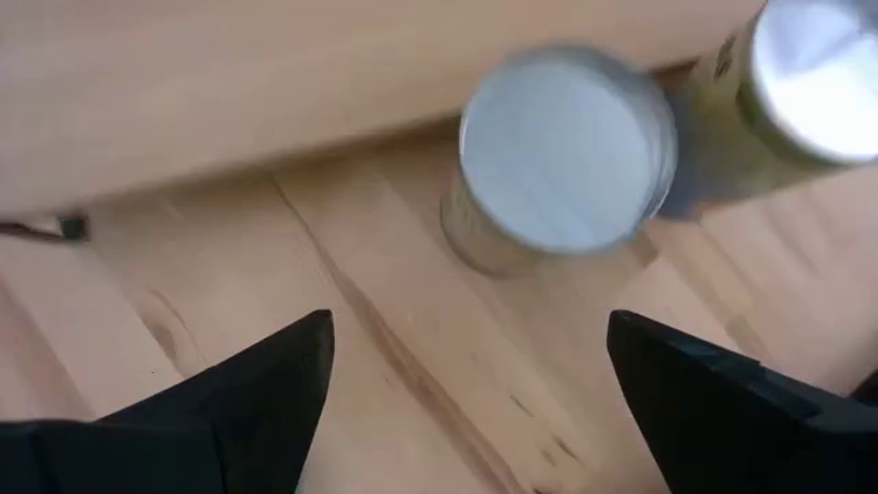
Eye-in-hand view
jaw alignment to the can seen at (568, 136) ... Right: 3.0 centimeters / up: 4.0 centimeters
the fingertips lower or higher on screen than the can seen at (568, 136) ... Lower
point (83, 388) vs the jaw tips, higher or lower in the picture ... Lower
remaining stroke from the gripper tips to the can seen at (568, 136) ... 4.5 centimeters
